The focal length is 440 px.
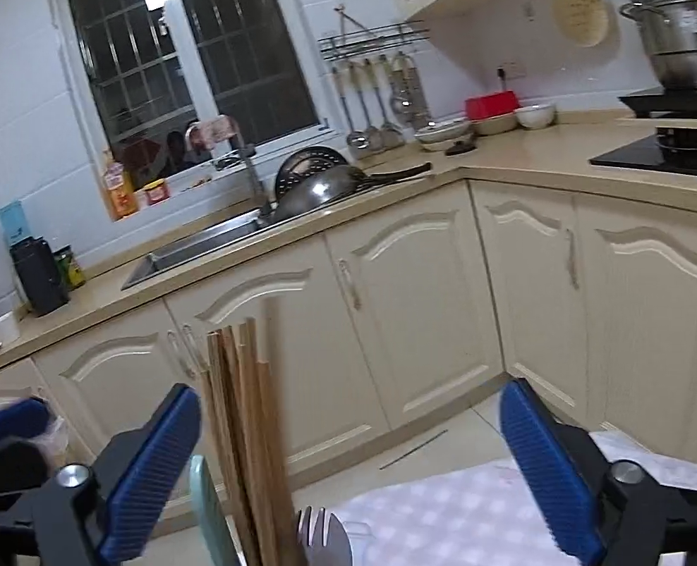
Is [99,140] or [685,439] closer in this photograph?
[685,439]

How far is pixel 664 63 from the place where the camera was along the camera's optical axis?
60.8 centimetres

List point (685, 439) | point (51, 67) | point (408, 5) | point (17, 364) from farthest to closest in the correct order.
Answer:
point (408, 5), point (51, 67), point (17, 364), point (685, 439)

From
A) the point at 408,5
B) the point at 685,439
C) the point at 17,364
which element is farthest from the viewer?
the point at 408,5

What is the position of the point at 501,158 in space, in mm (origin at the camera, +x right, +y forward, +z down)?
(406, 1072, -326)

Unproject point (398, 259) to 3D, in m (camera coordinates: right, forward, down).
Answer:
(0.133, 1.161, -0.064)

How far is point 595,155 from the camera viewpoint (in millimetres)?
835

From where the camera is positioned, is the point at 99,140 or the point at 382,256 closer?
the point at 382,256

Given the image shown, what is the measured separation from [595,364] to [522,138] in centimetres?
76.3

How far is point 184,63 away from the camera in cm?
143.0

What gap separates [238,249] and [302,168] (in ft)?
1.473

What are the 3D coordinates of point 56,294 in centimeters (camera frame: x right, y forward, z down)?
(-90.9, 113.8, 4.3)

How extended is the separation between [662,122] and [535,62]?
918 mm

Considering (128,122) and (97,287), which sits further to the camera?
(128,122)

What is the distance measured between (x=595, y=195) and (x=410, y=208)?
1.681 feet

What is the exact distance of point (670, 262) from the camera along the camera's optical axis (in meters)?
0.602

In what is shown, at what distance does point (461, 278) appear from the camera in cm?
123.9

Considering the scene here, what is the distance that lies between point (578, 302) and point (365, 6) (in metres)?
1.355

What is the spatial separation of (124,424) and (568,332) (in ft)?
3.926

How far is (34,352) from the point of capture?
0.926m

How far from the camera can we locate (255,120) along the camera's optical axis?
1.579 m

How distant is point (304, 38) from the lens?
4.910 feet

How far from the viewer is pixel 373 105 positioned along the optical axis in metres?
1.598
